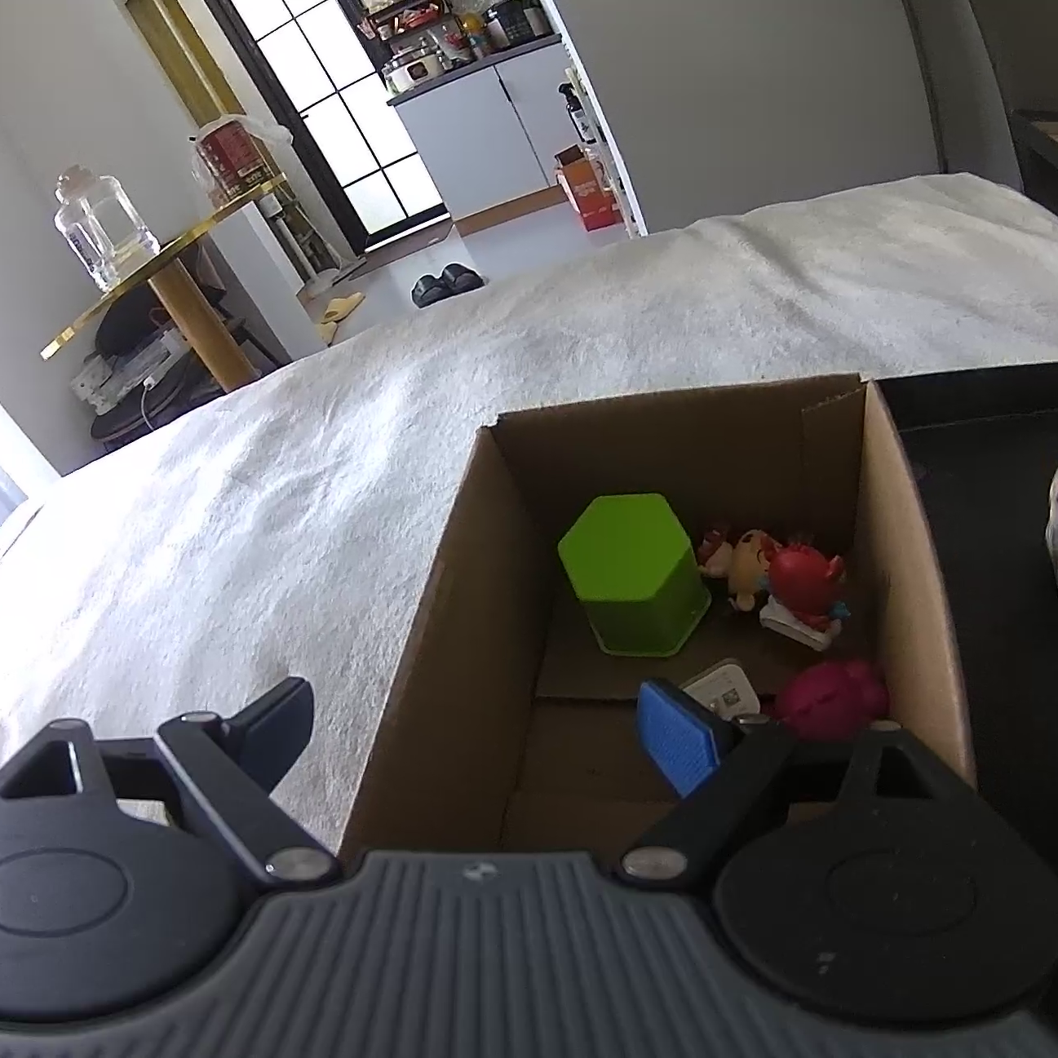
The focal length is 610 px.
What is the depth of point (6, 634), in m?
0.587
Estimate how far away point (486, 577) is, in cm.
20.4
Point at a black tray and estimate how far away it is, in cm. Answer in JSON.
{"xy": [985, 437], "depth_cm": 21.5}
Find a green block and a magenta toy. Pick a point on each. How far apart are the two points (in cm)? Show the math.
Green block: pixel (628, 555), depth: about 19.8 cm
Magenta toy: pixel (836, 698), depth: about 15.1 cm
Difference in the image plane: about 6.9 cm
Depth difference = 19.8 - 15.1 = 4.7 cm
Total distance = sqrt(difference in the image plane^2 + depth difference^2) = sqrt(6.9^2 + 4.7^2) = 8.3 cm
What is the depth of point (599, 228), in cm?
180.0
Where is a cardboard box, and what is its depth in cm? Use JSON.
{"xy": [506, 739], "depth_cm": 20.5}
